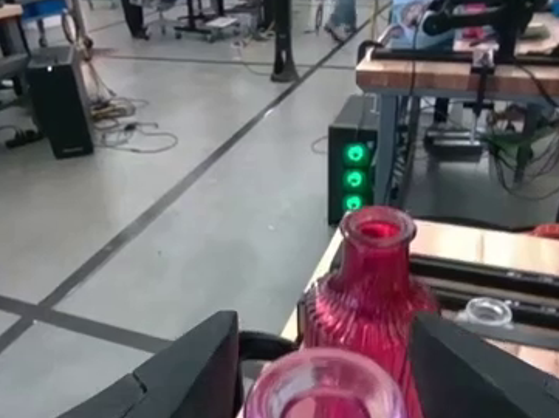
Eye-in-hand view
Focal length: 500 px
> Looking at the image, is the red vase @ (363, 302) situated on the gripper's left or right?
right
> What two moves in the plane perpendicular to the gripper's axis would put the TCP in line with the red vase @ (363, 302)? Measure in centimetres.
Move the gripper 2.1 centimetres to the right and 3.5 centimetres down.
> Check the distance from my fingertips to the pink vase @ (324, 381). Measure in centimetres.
Distance is 1.0 centimetres.
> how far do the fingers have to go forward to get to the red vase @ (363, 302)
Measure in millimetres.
Still 87 millimetres.
